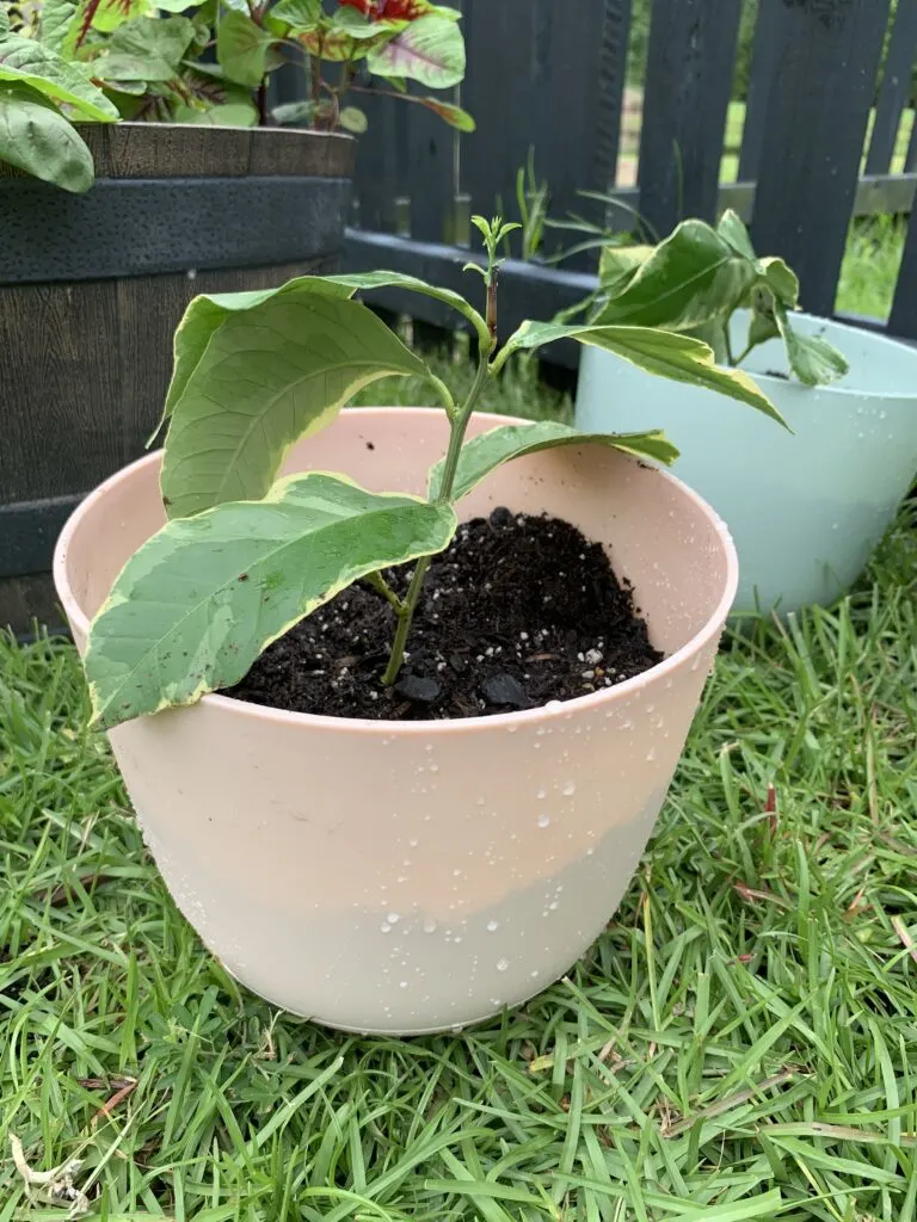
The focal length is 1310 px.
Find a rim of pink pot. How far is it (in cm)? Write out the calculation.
Pixel: (435, 724)
Opposite edges: (57, 593), (718, 631)
Span in pixels = √((718 - 57)² + (631 - 593)²) = 662 px
Real span ≈ 22.7 cm
Distance from the camera = focal length · real span / span in pixels = 1310 · 22.7 / 662 = 44.9 cm
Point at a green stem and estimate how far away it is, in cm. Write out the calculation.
Pixel: (442, 500)
Opposite edges: (386, 685), (482, 351)
Span in pixels = √((482 - 386)² + (685 - 351)²) = 348 px
Real span ≈ 13.1 cm
Distance from the camera = focal length · real span / span in pixels = 1310 · 13.1 / 348 = 49.3 cm
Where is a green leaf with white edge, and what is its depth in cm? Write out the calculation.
Pixel: (244, 586)
Opposite edges: (86, 673), (445, 505)
Span in pixels = √((445 - 86)² + (673 - 505)²) = 396 px
Real span ≈ 13.0 cm
Distance from the camera = focal length · real span / span in pixels = 1310 · 13.0 / 396 = 43.0 cm
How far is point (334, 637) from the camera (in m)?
0.573
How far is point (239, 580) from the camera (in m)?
0.428
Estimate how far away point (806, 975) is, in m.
0.572
